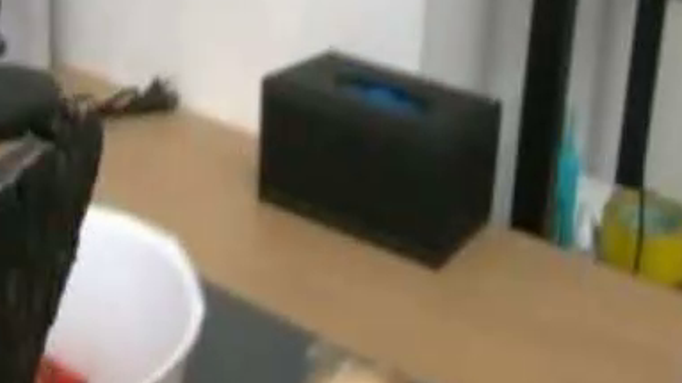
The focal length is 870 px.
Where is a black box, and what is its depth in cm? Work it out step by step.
Pixel: (378, 152)
Endpoints: (262, 122), (492, 191)
Apparent size = √((492 − 262)² + (191 − 122)²) = 240 px
Actual size ≈ 22.5 cm
Depth = focal length × actual size / apparent size = 870 × 22.5 / 240 = 81.6 cm
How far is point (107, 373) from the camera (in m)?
0.543
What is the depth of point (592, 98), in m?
1.400
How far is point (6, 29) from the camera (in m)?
1.120
